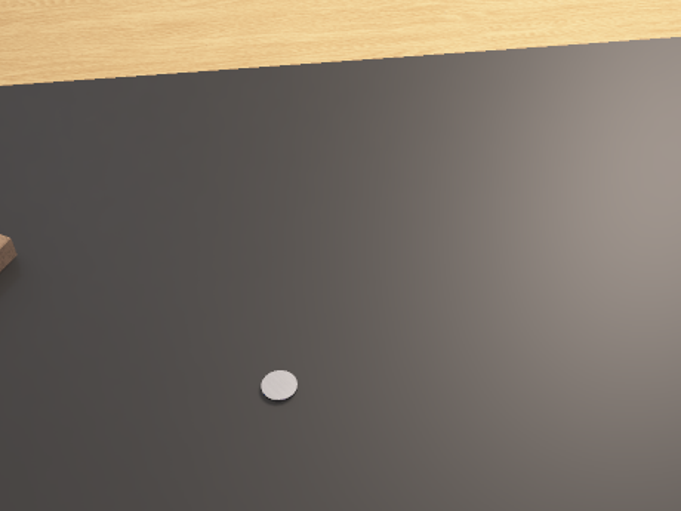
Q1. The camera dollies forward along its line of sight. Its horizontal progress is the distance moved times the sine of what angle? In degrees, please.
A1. Approx. 44 degrees.

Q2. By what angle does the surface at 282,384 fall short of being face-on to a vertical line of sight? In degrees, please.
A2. Approx. 0 degrees.

